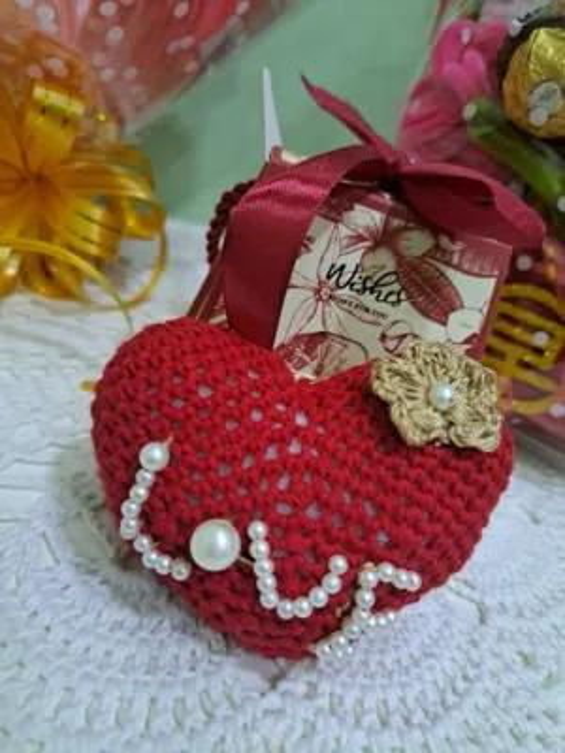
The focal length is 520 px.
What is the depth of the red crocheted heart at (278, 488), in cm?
16.6
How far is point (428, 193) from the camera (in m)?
0.155
